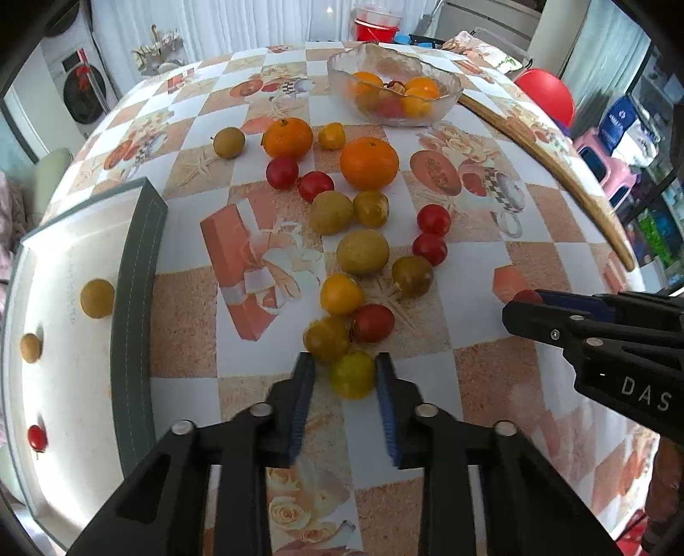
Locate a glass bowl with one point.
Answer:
(337, 71)

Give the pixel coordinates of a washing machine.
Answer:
(84, 86)

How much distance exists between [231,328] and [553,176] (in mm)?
337

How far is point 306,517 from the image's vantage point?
98 mm

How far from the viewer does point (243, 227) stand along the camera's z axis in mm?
156

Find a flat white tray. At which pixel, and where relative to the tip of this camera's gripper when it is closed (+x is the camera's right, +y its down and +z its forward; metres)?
[137, 278], offset (-0.120, -0.043, -0.012)

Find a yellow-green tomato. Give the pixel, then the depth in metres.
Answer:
(352, 374), 0.113 metres

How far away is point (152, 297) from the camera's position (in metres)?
0.136

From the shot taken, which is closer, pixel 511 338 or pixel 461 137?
pixel 511 338

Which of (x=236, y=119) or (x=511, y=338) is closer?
(x=511, y=338)

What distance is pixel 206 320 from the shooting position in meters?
0.133

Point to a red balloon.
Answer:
(545,94)

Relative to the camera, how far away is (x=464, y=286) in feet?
0.489

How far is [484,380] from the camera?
0.129m

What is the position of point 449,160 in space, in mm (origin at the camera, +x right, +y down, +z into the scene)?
(89, -112, 191)

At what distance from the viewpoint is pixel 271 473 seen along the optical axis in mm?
106

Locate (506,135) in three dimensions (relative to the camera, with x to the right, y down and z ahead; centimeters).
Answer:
(18.5, -17.9, 21.9)

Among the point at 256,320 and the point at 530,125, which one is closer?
the point at 256,320

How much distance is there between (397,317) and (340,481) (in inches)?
3.65

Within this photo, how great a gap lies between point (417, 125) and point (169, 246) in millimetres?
228

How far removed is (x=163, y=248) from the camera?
0.149m

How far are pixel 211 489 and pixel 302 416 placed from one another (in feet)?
0.275

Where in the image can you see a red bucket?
[375,30]
